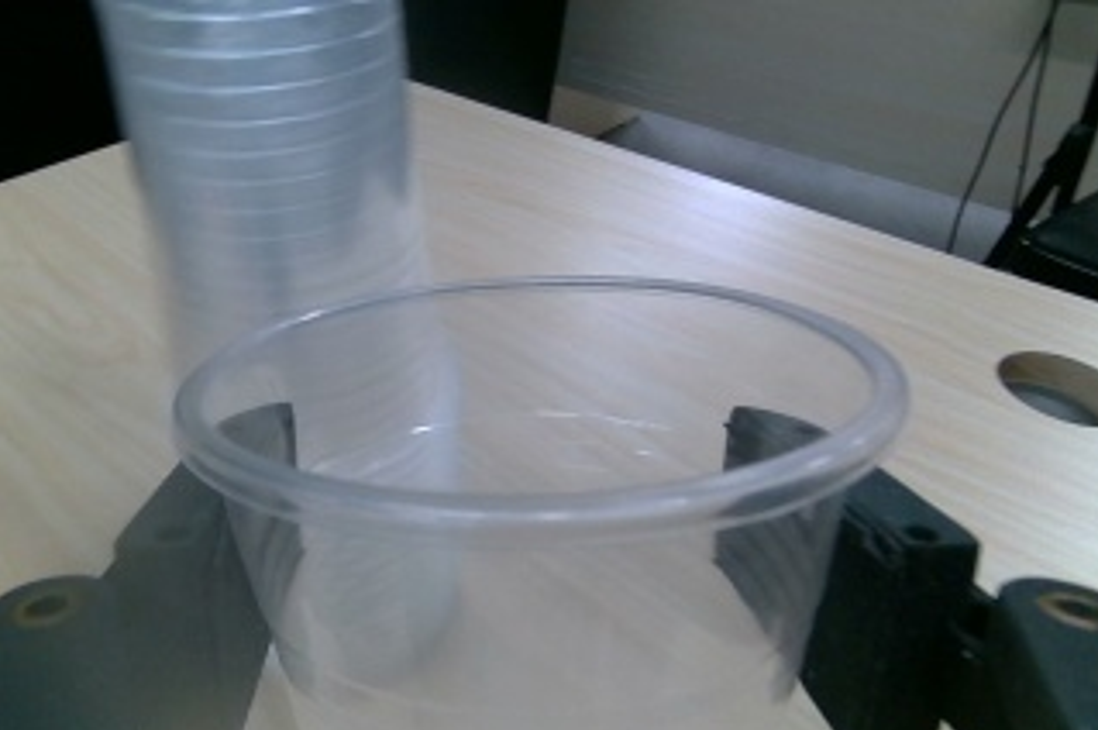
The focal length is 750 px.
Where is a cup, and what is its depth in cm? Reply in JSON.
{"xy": [535, 576], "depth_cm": 6.0}
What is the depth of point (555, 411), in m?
0.14
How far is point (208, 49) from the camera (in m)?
0.12
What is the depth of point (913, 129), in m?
1.40
